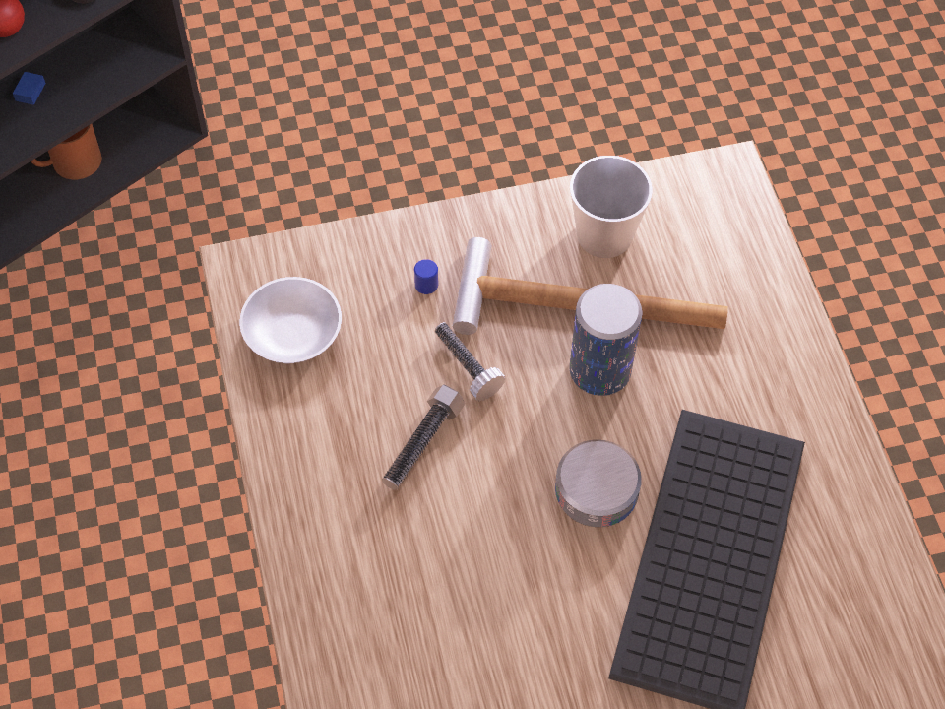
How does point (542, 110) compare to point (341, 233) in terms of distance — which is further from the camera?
point (542, 110)

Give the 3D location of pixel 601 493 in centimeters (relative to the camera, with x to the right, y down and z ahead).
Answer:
(12.8, 13.8, 157.2)

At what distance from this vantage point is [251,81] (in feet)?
10.070

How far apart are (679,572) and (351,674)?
0.332 metres

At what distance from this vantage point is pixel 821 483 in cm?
161.9

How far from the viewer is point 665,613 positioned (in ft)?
5.010

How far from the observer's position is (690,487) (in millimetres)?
1597

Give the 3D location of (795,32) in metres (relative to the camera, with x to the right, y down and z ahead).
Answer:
(0.641, -0.637, 3.143)

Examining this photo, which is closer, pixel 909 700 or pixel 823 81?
pixel 909 700

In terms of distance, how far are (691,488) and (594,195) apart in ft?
1.191

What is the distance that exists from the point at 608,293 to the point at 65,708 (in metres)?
1.281

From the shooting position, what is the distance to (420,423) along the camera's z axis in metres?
1.631

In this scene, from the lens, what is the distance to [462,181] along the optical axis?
9.674 ft

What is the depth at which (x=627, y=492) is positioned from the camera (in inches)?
61.94

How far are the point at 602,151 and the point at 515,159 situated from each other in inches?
6.55

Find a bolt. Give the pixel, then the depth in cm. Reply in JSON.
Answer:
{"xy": [439, 411], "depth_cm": 163.2}

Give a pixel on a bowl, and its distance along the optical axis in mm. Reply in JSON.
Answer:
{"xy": [290, 320], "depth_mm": 1710}

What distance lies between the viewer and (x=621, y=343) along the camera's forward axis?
1.578 meters

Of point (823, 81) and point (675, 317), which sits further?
point (823, 81)
